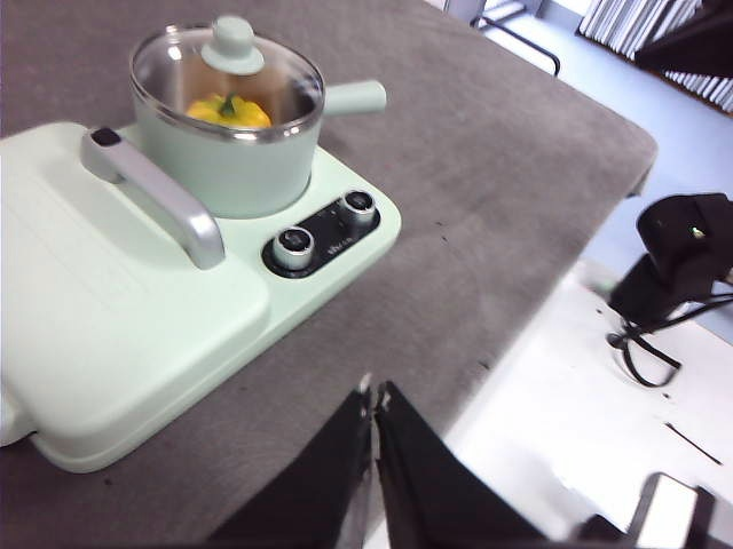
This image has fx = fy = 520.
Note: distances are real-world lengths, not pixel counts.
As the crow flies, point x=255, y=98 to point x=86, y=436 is 31.6 cm.
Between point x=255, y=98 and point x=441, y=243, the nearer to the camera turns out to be point x=255, y=98.
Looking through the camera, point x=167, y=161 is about 41.8 cm away.
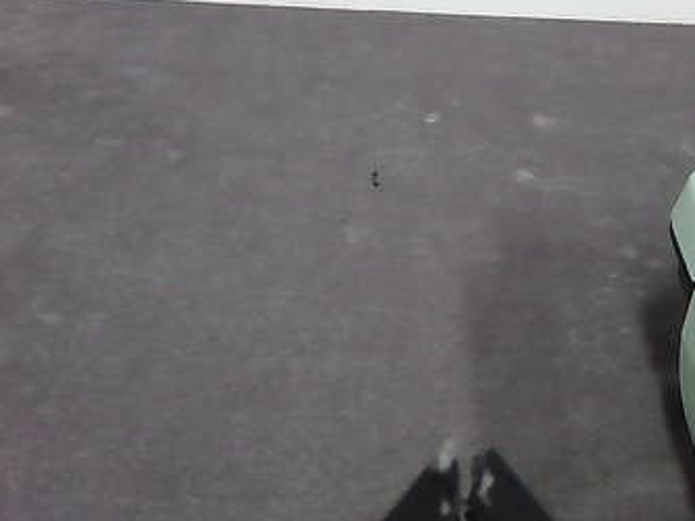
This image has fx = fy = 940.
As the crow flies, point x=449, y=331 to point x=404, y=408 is 4.7 cm.
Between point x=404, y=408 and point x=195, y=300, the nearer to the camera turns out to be point x=404, y=408.
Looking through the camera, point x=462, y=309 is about 36.8 cm away.
